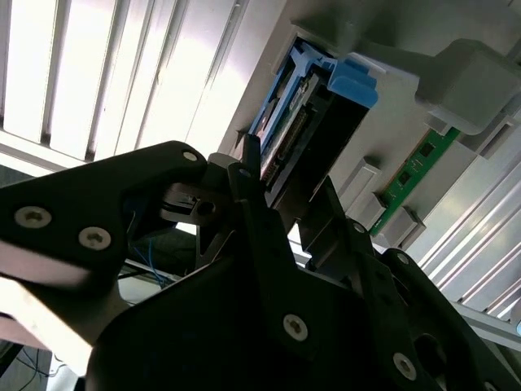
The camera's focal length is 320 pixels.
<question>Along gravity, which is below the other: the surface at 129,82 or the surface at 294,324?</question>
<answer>The surface at 129,82.</answer>
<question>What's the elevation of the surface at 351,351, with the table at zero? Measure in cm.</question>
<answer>Approx. 22.4cm.</answer>
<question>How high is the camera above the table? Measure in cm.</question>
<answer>Approx. 26.8cm.</answer>
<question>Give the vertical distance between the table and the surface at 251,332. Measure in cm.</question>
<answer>Approx. 22.5cm.</answer>
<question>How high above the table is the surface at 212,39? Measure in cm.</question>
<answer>Approx. 0.0cm.</answer>
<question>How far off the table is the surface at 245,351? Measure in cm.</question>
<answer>Approx. 22.9cm.</answer>
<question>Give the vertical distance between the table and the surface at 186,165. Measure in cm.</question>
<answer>Approx. 17.6cm.</answer>
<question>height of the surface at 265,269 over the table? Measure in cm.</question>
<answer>Approx. 21.2cm.</answer>
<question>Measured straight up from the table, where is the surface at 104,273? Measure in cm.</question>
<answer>Approx. 22.2cm.</answer>
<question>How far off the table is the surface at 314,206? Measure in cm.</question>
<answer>Approx. 15.3cm.</answer>
